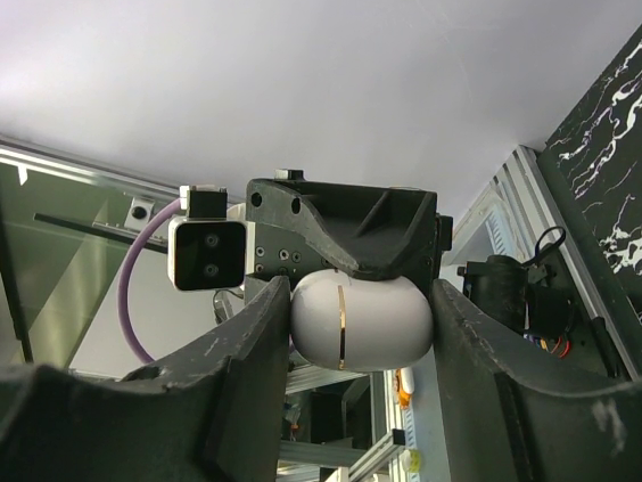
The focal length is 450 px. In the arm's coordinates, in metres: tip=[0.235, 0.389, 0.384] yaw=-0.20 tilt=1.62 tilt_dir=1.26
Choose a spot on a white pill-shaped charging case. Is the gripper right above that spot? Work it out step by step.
White pill-shaped charging case: pixel (353, 325)
Where the gripper would land: (363, 280)
Gap right in the picture: about 0.006 m (as if seen from straight overhead; perspective puts the point's pixel left of the landing spot)
Gap up in the picture: about -0.022 m
Picture right, in the arm's axes = (cos(yaw), sin(yaw)) = (cos(-0.20), sin(-0.20)) = (0.980, -0.199)
Picture up, in the arm's axes = (-sin(yaw), cos(yaw)) = (0.199, 0.980)
Move = gap right * picture right + gap up * picture up = 0.006 * (0.980, -0.199) + (-0.022) * (0.199, 0.980) = (0.002, -0.023) m
New position = tip + move = (0.235, 0.389) + (0.002, -0.023) = (0.237, 0.366) m
Distance to move = sqrt(0.002^2 + (-0.023)^2) = 0.023 m
Lined up (within 0.02 m)? 0.023 >= 0.02, so no
